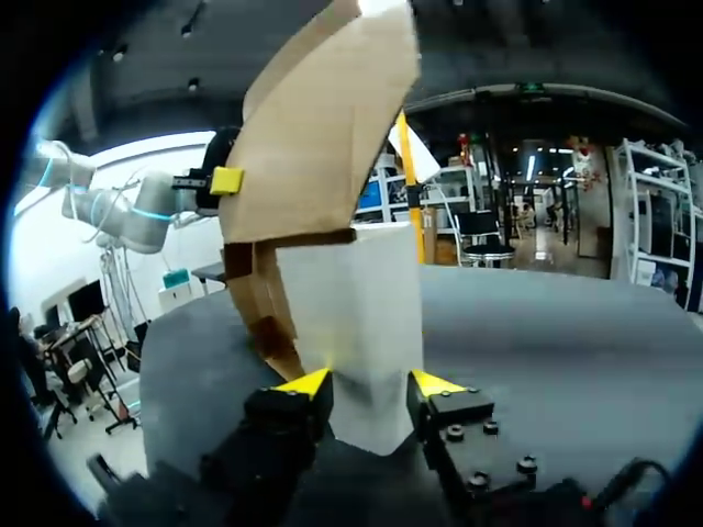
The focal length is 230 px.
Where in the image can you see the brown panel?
[319,132]

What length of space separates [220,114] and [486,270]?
3321 millimetres

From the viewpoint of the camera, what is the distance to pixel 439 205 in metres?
2.538

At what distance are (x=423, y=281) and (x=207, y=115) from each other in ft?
10.745

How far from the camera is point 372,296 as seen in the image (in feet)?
0.271

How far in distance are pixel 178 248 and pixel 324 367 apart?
3.030m

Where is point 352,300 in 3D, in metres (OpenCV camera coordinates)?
(-0.006, 0.007, 0.082)

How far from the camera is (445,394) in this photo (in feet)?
0.247

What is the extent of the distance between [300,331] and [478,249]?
1529mm

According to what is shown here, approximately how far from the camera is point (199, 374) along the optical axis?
219 millimetres

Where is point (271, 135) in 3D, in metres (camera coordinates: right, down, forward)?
(-0.065, -0.099, 0.123)

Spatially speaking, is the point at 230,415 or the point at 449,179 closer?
the point at 230,415

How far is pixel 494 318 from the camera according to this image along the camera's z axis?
0.283 meters

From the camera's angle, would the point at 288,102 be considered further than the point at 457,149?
No

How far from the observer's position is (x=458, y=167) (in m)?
2.174

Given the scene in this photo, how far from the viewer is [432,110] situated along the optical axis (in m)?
2.726

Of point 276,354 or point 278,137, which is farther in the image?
point 276,354

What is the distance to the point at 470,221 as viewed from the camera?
1522 mm
